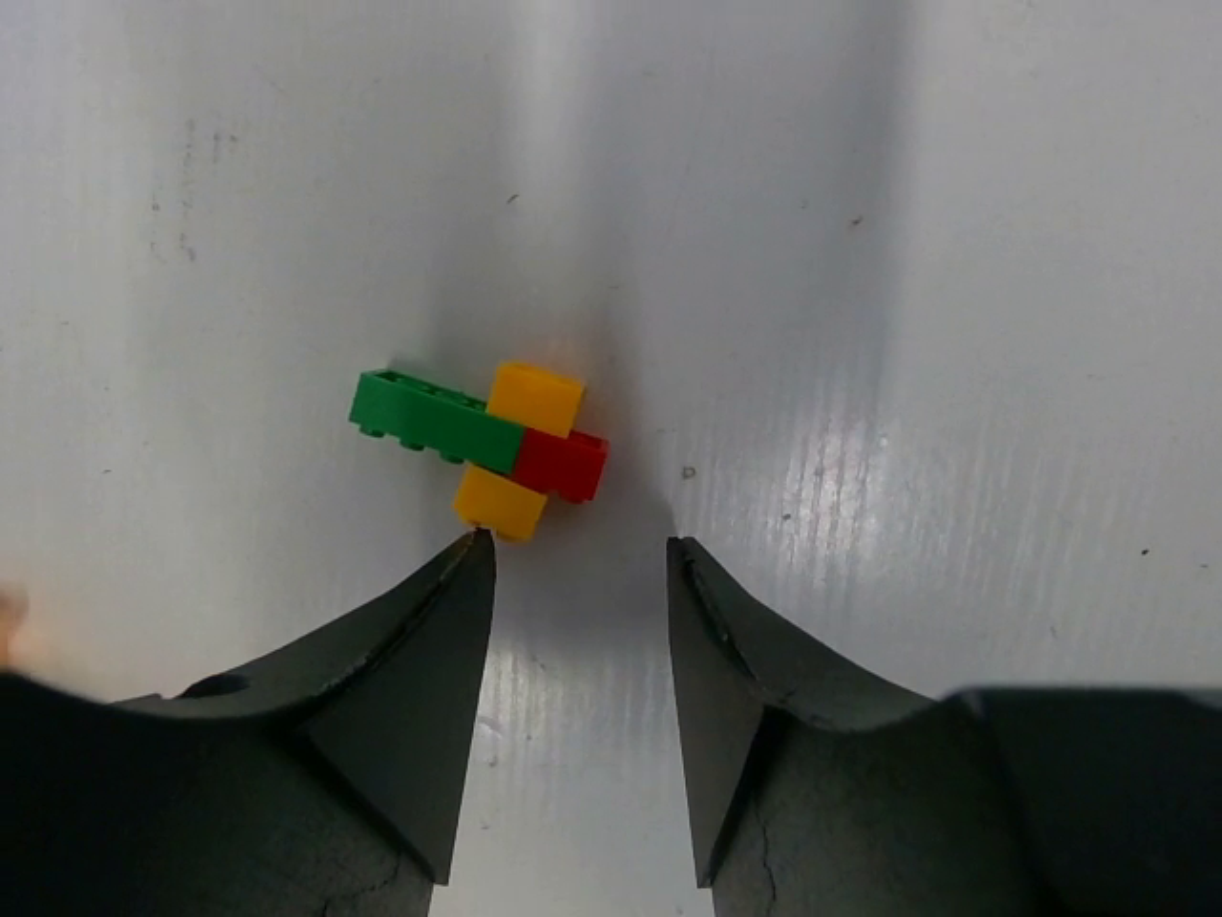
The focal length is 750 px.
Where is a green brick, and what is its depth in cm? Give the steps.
Position in the image: (426, 415)
Edges: (356, 394), (518, 447)
Span in pixels = sqrt((518 - 356)^2 + (447 - 394)^2) = 170 px
Actual span: about 3.2 cm
Depth = focal length * actual span / span in pixels = 750 * 3.2 / 170 = 14.1 cm
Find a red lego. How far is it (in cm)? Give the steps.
Position in the image: (558, 467)
Edges: (521, 449), (600, 476)
Span in pixels = sqrt((600 - 521)^2 + (476 - 449)^2) = 83 px
Actual span: about 1.6 cm
Depth = focal length * actual span / span in pixels = 750 * 1.6 / 83 = 14.5 cm
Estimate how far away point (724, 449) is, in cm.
15.4
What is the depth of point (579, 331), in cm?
15.0
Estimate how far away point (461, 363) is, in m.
0.15
